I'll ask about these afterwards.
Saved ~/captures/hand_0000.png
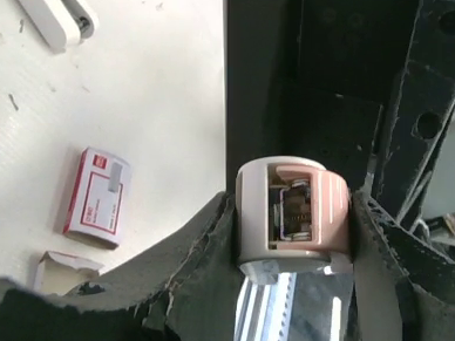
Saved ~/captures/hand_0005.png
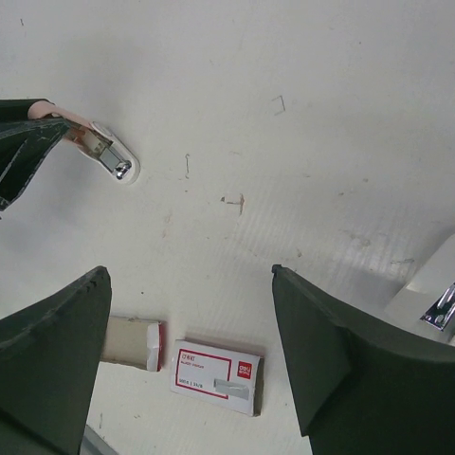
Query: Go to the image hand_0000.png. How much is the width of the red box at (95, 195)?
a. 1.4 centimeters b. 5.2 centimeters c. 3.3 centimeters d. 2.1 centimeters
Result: c
